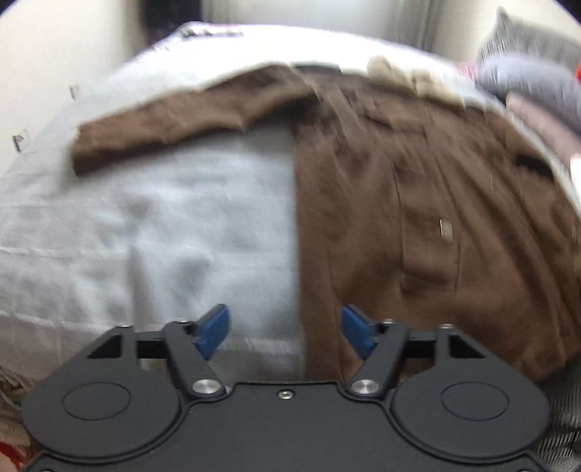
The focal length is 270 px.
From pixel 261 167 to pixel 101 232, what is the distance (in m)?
0.182

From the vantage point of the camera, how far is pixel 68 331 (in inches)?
6.17

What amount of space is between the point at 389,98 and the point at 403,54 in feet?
3.337

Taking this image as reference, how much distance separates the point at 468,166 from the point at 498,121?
1.152ft

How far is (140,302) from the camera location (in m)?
0.180

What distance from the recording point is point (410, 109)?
45.7 cm

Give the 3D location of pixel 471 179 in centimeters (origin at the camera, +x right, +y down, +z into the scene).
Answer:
(24.7, -8.5, 28.5)

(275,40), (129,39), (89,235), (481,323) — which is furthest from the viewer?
(129,39)

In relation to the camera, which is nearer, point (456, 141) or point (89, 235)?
point (89, 235)

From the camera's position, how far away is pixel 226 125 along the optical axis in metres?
0.333

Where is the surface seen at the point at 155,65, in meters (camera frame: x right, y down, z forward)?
(-0.375, -0.524, 0.593)

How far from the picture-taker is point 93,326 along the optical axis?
0.533 feet

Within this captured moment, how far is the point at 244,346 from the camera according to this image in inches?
6.79

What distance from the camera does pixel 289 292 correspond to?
0.201 meters

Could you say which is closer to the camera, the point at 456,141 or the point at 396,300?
the point at 396,300

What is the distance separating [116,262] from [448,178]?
37.5cm

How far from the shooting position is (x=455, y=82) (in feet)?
2.728

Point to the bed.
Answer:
[163, 236]

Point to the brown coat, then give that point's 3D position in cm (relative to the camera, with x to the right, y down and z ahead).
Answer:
(418,218), at (13.2, -2.6, 24.1)
